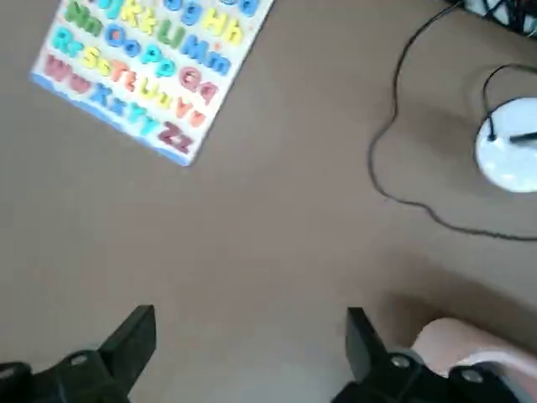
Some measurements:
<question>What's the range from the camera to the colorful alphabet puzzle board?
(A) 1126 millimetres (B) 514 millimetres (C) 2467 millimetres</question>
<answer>(B) 514 millimetres</answer>
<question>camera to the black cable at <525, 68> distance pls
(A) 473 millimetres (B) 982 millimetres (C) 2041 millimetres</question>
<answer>(A) 473 millimetres</answer>
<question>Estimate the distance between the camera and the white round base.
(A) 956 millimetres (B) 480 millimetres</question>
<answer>(B) 480 millimetres</answer>
